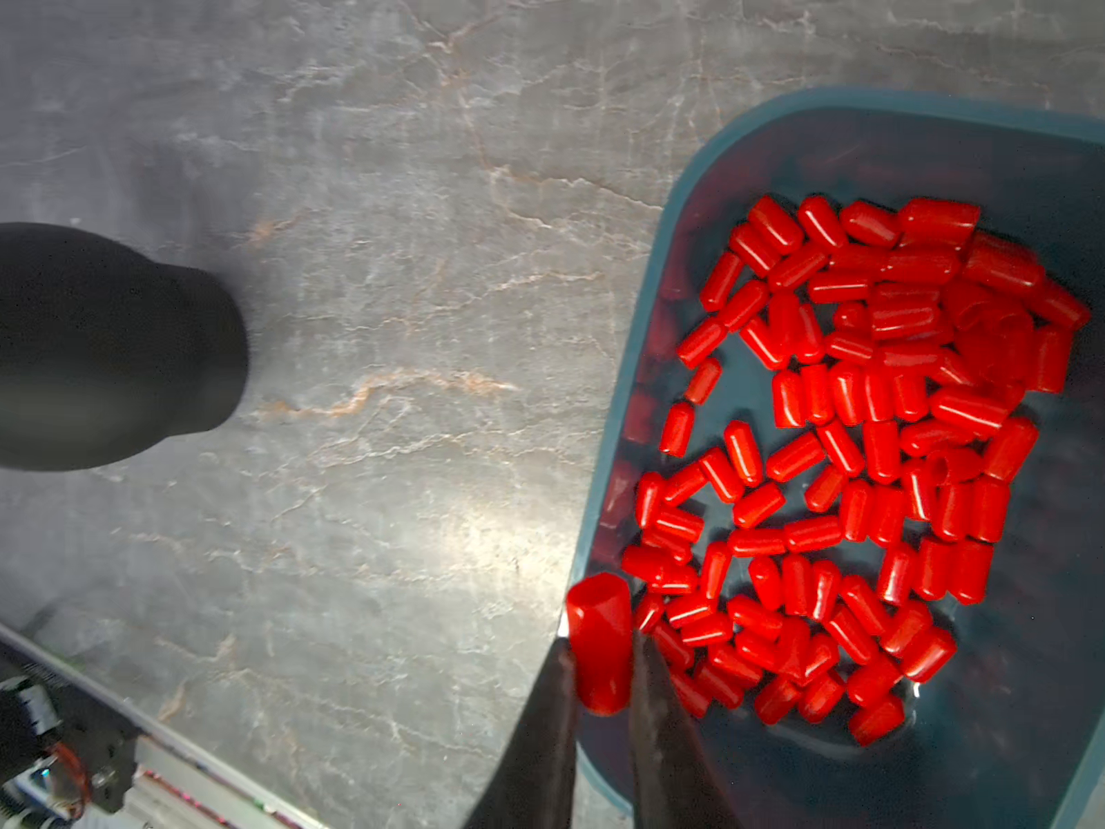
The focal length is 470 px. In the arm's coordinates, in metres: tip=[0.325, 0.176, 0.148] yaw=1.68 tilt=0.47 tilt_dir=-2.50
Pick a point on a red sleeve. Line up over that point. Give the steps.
Red sleeve: pixel (598, 617)
Going straight down, the gripper lands at: (600, 668)
Error right in the image ~ 0.002 m
Error up in the image ~ 0.014 m
Image right, in the arm's axes = (cos(yaw), sin(yaw)) = (cos(1.68), sin(1.68)) = (-0.109, 0.994)
Image up, in the arm's axes = (-sin(yaw), cos(yaw)) = (-0.994, -0.109)
Move = error right * image right + error up * image up = 0.002 * (-0.109, 0.994) + 0.014 * (-0.994, -0.109) = (-0.014, 0.000) m
Goal = tip + move = (0.325, 0.176) + (-0.014, 0.000) = (0.311, 0.176) m
Length of the move = sqrt((-0.014)**2 + 0.000**2) = 0.014 m
Lined up before moving (within 0.02 m)? 0.014 < 0.02, so yes
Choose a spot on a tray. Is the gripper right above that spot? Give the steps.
Tray: pixel (623, 445)
Going straight down, the gripper lands at: (600, 668)
Error right in the image ~ -0.012 m (measured parallel to the ground, though from here the point appears right of the landing spot)
Error up in the image ~ 0.031 m
Image right, in the arm's axes = (cos(yaw), sin(yaw)) = (cos(1.68), sin(1.68)) = (-0.109, 0.994)
Image up, in the arm's axes = (-sin(yaw), cos(yaw)) = (-0.994, -0.109)
Move = error right * image right + error up * image up = -0.012 * (-0.109, 0.994) + 0.031 * (-0.994, -0.109) = (-0.030, -0.015) m
Goal = tip + move = (0.325, 0.176) + (-0.030, -0.015) = (0.295, 0.161) m
Length of the move = sqrt((-0.030)**2 + (-0.015)**2) = 0.034 m
Lined up (within 0.02 m)? 0.034 >= 0.02, so no
